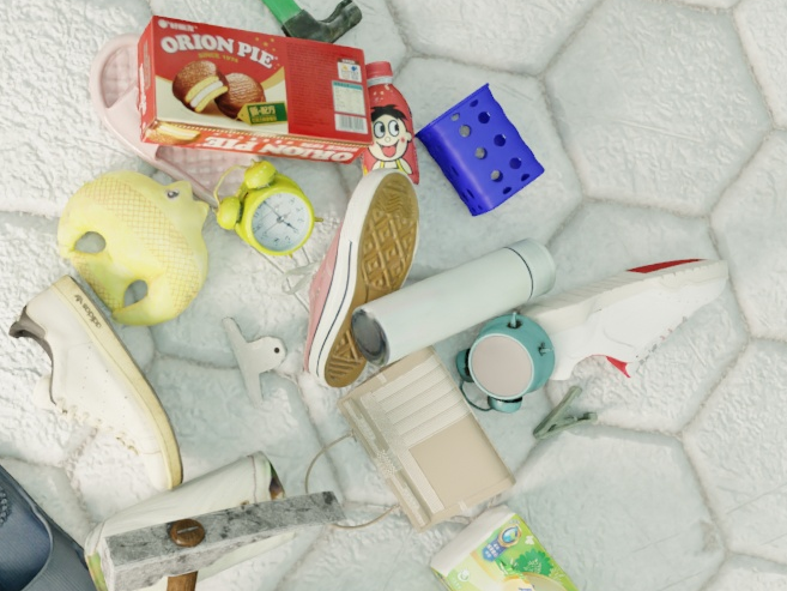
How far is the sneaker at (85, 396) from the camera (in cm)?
109.9
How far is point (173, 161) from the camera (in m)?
1.125
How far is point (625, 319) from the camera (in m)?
1.163
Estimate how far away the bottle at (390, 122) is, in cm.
118.7
